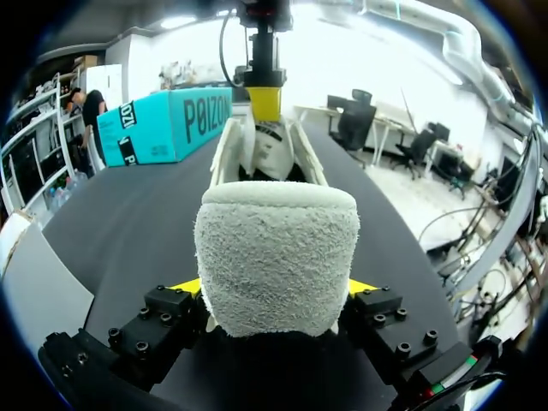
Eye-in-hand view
> Depth reading at the surface at [369, 102] in cm? A rough figure will do. Spell it out.
one hundred sixty-four centimetres
> closer to camera: the surface at [247, 229] or the surface at [313, 110]?
the surface at [247, 229]
> Find the real distance, not the image one, between the surface at [128, 253] and the surface at [352, 140]. Answer in cm. A rough figure will do. Spell it out.
two hundred thirty-six centimetres
> farther from camera: the surface at [128, 253] or the surface at [222, 222]?
the surface at [128, 253]
> In this picture, how far from the camera is the surface at [378, 232] in cm? A rough figure will do. Spell it out.
twenty centimetres
> Estimate, in the real 3D scene, the distance from the surface at [313, 110] to the surface at [222, 222]. Answer in cm. A rough figure will do. Spell it out.
two hundred ninety-one centimetres
> What's the distance from my viewpoint to the surface at [352, 140] in cm? A rough figure will do. Spell it out.
two hundred one centimetres
